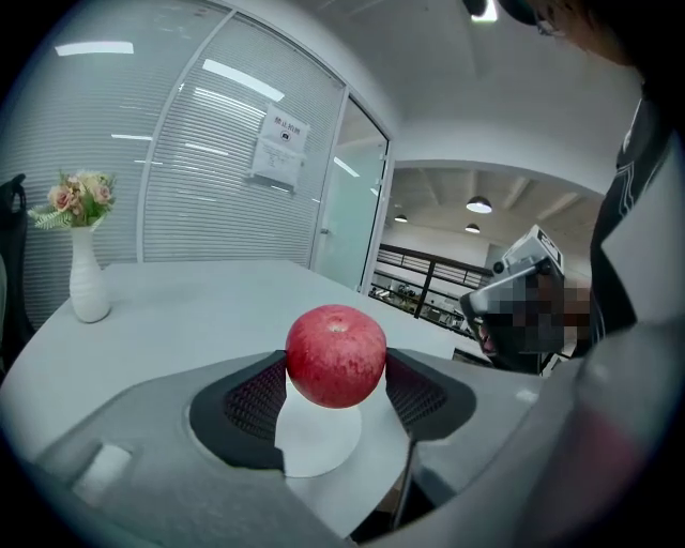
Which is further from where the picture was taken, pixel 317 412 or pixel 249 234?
pixel 249 234

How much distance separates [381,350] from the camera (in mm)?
88

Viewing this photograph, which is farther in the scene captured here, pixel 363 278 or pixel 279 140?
pixel 363 278

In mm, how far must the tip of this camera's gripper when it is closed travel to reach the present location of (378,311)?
457

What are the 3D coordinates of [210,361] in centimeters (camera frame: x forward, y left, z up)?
(20.5, 21.7, -14.8)

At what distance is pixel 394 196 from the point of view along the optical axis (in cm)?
496.0

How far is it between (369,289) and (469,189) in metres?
3.65

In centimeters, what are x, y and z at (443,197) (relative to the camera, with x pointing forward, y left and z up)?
(390.5, -292.4, 213.1)

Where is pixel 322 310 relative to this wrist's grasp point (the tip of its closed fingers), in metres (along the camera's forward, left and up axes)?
(-0.009, 0.020, 0.029)

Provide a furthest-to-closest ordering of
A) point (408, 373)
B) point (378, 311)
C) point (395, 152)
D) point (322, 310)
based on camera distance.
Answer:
point (395, 152), point (378, 311), point (322, 310), point (408, 373)

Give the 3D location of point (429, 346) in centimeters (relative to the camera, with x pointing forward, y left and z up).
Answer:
(37.6, -23.6, -19.8)

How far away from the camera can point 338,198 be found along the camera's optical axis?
1546 mm

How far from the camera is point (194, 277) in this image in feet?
1.58

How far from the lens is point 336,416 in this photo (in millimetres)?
169

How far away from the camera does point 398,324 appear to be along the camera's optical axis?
47.2cm

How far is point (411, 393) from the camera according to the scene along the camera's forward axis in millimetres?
62

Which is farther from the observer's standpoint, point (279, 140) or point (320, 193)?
point (320, 193)

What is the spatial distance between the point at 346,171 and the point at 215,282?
1551 mm

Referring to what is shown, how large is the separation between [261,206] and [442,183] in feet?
14.22

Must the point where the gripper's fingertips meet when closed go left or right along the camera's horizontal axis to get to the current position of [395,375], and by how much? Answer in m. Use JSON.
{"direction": "right", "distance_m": 0.022}

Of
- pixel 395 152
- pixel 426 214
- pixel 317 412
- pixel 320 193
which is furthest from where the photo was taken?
pixel 426 214

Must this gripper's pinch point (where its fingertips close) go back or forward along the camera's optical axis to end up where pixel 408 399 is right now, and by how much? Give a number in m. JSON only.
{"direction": "back", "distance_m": 0.046}

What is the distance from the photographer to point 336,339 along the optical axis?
8.5cm

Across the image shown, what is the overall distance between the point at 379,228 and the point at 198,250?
6.103 ft

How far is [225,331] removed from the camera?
0.29 metres

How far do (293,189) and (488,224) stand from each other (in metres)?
5.26

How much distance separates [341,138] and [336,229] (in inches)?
36.42
